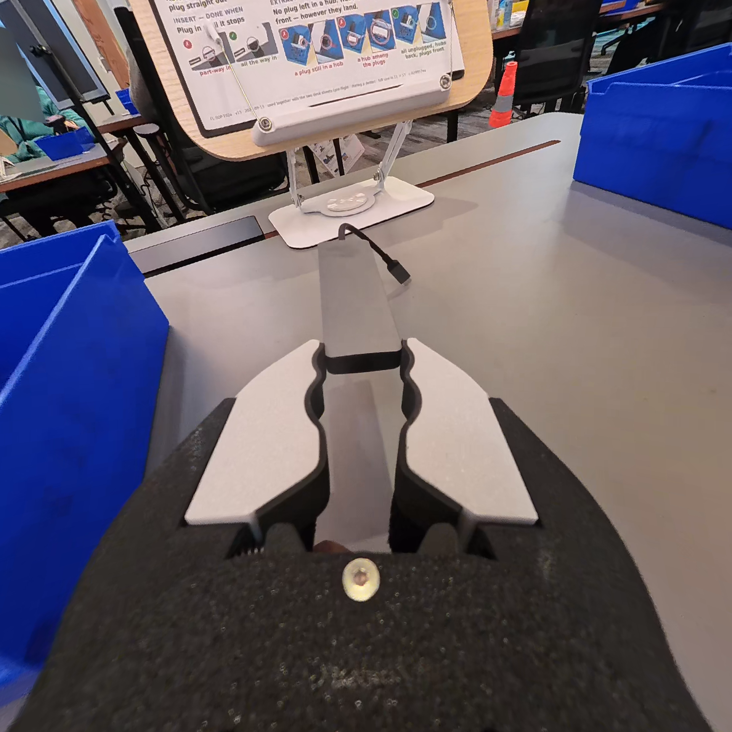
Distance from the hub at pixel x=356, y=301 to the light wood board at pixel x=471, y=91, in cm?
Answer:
35.8 centimeters.
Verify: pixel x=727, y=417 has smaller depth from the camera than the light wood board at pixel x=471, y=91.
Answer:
Yes.
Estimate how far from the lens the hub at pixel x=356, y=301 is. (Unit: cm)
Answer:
14.7 centimeters.
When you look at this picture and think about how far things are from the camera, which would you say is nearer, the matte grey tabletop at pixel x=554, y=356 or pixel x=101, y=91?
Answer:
The matte grey tabletop at pixel x=554, y=356.
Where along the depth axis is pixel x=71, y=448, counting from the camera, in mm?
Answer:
146 millimeters.
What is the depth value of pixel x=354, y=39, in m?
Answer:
0.304 meters.
